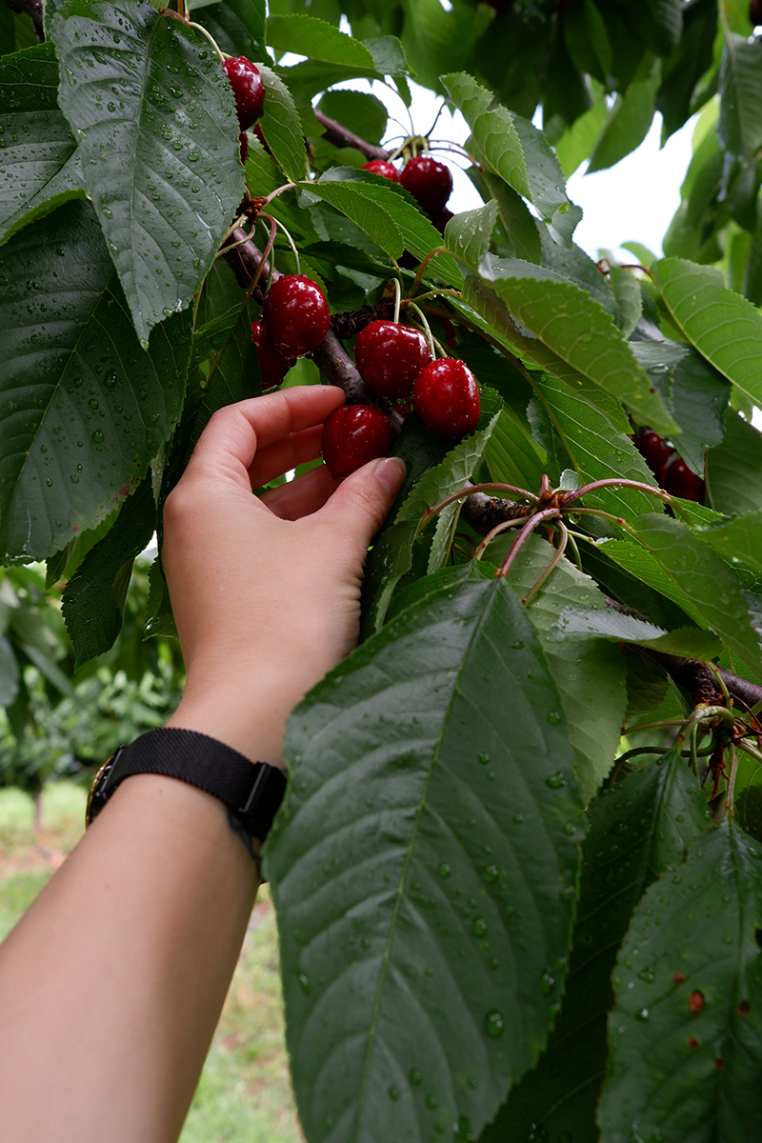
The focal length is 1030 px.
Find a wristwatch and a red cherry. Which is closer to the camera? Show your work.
Wristwatch: pixel (196, 771), depth ≈ 28.8 cm
Red cherry: pixel (296, 314), depth ≈ 36.2 cm
Compare the depths: 28.8 < 36.2
Closer: wristwatch
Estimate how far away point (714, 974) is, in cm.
25.5
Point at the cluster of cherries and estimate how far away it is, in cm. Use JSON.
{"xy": [377, 368], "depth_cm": 36.0}
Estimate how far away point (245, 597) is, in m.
0.321
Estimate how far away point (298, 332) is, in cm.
36.8
